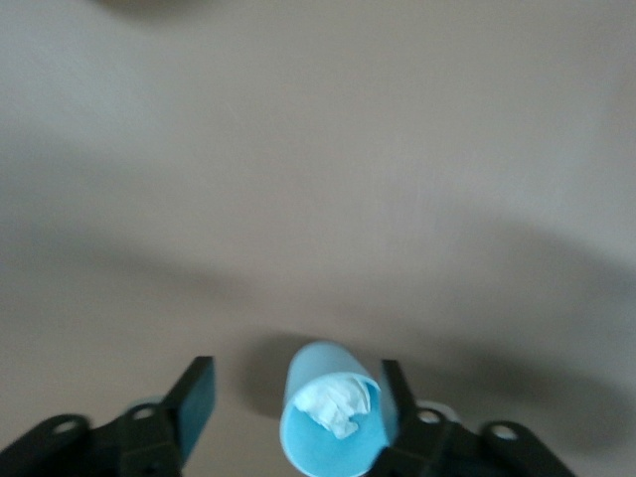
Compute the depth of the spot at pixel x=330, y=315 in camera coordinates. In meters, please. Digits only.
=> 0.319
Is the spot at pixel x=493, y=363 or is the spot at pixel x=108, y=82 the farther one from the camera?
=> spot at pixel x=493, y=363
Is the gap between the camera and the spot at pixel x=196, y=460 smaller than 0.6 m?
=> yes
